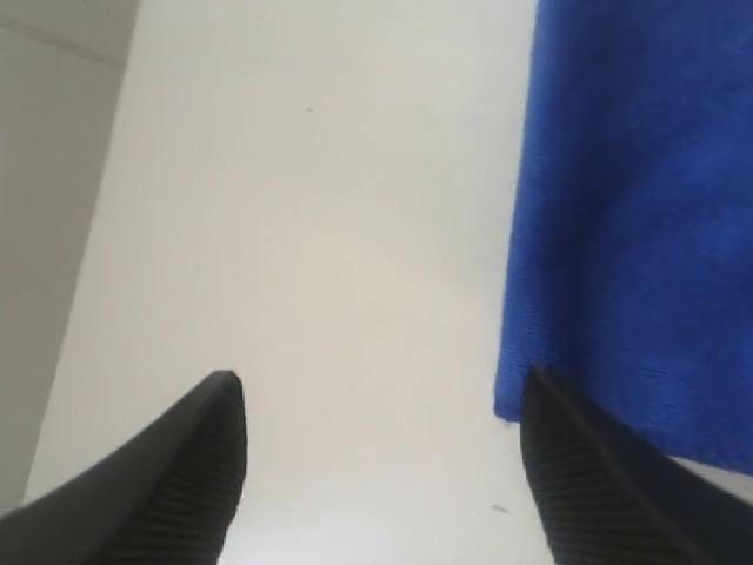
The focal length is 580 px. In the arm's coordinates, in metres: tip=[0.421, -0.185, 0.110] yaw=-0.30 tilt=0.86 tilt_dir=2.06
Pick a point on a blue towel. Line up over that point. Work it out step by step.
Blue towel: at (628, 297)
Spot straight below the gripper: (567, 398)
Error right in the image ≈ 0.026 m
Error up in the image ≈ 0.030 m
Image right, in the arm's axes = (cos(yaw), sin(yaw)) = (cos(-0.30), sin(-0.30)) = (0.955, -0.296)
Image up, in the arm's axes = (-sin(yaw), cos(yaw)) = (0.296, 0.955)
Move = error right × image right + error up × image up = 0.026 × (0.955, -0.296) + 0.030 × (0.296, 0.955) = (0.034, 0.021) m
Goal = tip + move = (0.421, -0.185) + (0.034, 0.021) = (0.455, -0.164) m
Length of the move = √(0.034² + 0.021²) = 0.040 m
Already lined up (within 0.02 m)? 0.040 ≥ 0.02, so no
